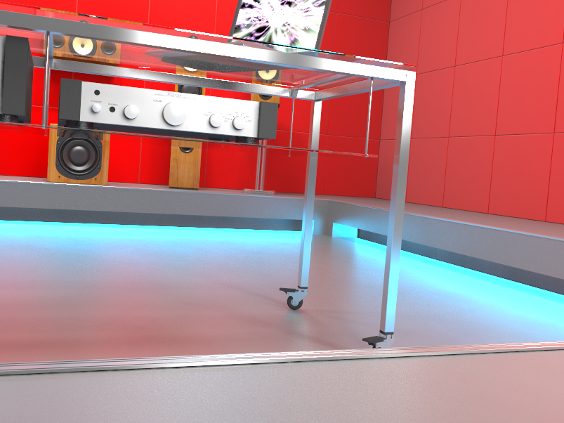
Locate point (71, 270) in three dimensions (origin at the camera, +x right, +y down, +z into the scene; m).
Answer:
(-0.78, 0.22, 2.33)

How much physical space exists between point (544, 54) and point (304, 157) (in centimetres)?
210

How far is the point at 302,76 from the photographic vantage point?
167cm

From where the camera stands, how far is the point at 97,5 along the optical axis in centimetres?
446

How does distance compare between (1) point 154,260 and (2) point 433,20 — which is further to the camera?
(2) point 433,20

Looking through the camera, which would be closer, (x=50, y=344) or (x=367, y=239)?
(x=50, y=344)

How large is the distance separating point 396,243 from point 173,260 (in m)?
1.53

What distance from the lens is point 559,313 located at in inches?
85.7

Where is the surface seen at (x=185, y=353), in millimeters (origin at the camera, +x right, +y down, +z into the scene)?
(-220, 322, 1419)

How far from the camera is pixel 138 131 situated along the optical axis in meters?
1.45

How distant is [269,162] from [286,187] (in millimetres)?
248

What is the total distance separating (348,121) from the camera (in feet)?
17.1

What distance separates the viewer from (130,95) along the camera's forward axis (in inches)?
48.7

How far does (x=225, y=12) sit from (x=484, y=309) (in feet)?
11.2

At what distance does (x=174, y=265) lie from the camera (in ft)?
8.55

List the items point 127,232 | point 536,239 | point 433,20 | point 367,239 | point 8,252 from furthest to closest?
point 433,20, point 367,239, point 127,232, point 8,252, point 536,239

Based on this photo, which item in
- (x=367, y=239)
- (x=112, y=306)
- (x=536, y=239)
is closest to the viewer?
(x=112, y=306)

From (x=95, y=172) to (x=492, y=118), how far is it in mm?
2555

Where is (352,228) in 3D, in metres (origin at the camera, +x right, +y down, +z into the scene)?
(0.49, 0.12, 4.32)

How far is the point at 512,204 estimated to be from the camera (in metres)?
3.75

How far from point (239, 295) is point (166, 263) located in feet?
2.12

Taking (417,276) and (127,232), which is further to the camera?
(127,232)

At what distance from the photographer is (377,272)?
9.29 ft
